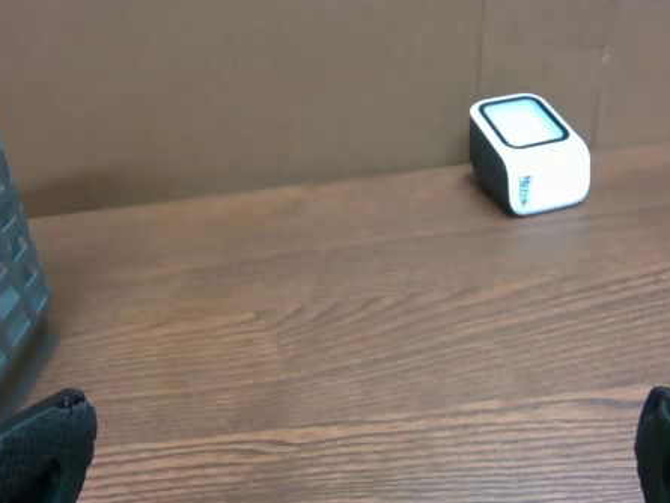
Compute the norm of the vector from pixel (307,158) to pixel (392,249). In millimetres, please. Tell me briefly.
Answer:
Best guess: 216 mm.
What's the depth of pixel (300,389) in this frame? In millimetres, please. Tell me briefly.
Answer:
It's 332 mm away.
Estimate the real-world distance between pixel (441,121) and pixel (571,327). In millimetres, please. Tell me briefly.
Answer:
~332 mm
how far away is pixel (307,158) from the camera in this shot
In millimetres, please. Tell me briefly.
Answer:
626 mm, roughly.
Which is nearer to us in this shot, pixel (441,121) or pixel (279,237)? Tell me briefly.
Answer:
I'd say pixel (279,237).
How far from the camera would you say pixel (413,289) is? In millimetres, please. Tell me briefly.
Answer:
408 mm.
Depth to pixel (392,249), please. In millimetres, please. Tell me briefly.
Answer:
Maybe 468 mm.
